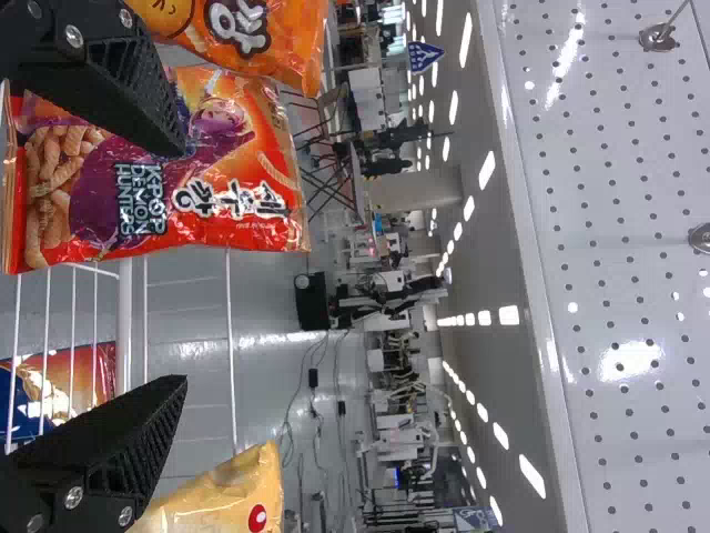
Query: If I drew a straight line from the red bag at pixel column 168, row 182 to pixel column 235, row 69, how long would it be?
Result: 13.8 centimetres
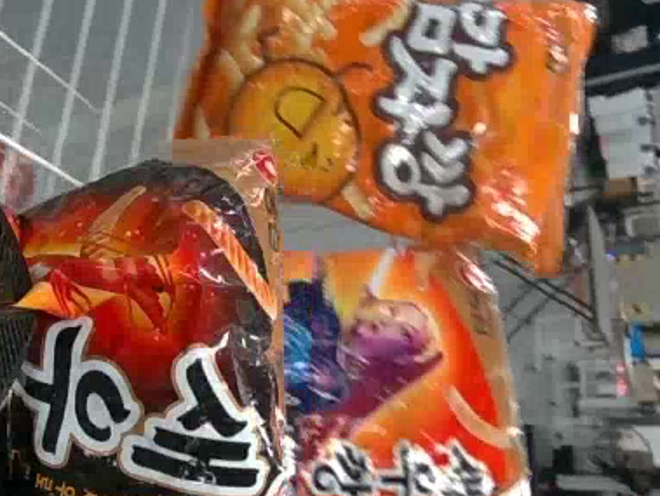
Query: If I drew a straight line from pixel column 86, row 254 to the bag at pixel column 161, row 394, how long would it be?
Result: 5.0 centimetres
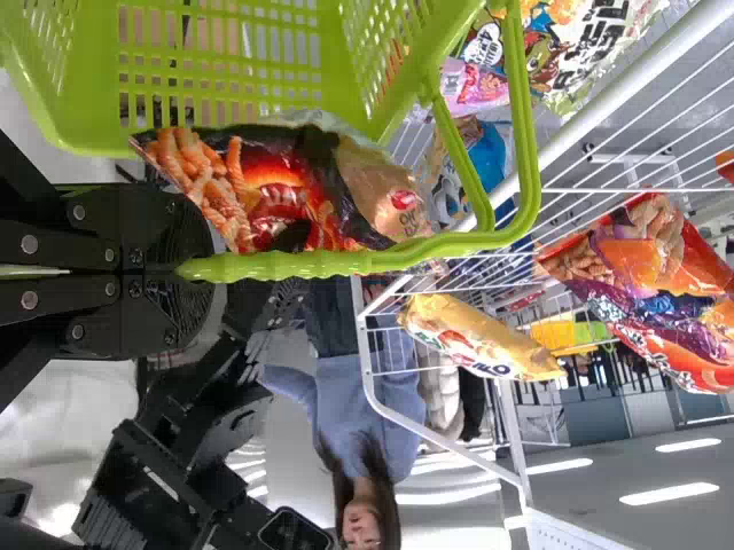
Query: If I drew a straight line from the basket at pixel column 229, row 81 to the black bag at pixel column 288, row 195, how long would it be?
Result: 18.5 centimetres
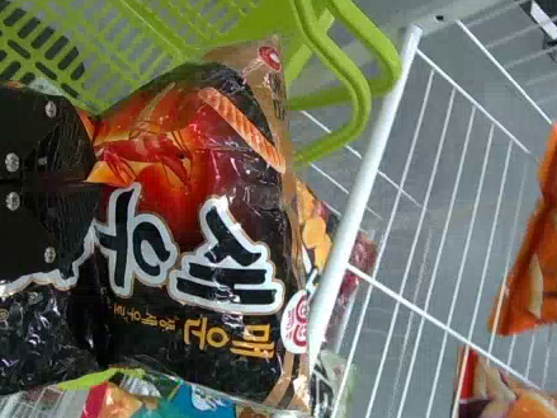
Query: If I drew a straight line from pixel column 91, row 395 to pixel column 20, row 220, how long would it be?
Result: 32.8 centimetres
